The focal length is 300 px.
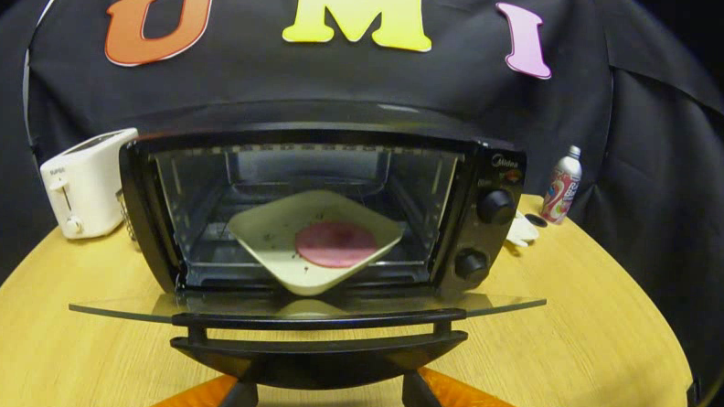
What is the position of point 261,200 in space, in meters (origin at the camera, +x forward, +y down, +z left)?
(0.364, -0.007, 0.129)

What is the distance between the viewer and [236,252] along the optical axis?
263mm

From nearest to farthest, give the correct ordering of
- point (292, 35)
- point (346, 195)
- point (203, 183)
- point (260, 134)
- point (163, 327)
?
point (260, 134) < point (163, 327) < point (203, 183) < point (346, 195) < point (292, 35)

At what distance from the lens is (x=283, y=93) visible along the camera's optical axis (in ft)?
1.871

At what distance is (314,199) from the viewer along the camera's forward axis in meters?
0.331

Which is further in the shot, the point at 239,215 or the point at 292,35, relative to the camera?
the point at 292,35

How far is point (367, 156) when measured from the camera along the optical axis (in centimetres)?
43.0

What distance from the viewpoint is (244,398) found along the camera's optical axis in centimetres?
9.5

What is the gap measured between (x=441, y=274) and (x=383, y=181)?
0.199 m

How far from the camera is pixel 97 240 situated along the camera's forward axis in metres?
0.318

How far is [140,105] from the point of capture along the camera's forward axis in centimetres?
48.5

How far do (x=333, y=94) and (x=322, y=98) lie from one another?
2.5 centimetres

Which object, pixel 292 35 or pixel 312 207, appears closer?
pixel 312 207

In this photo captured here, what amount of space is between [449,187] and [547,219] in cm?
41.6

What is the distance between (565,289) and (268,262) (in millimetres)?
379

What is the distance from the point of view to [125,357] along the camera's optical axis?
16.4 cm

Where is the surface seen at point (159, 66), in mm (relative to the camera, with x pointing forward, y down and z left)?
(467, -377, 427)

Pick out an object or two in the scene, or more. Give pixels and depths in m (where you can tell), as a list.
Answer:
- pale square plate [312,240]: 0.265 m
- wooden table [577,355]
- white toaster [85,183]
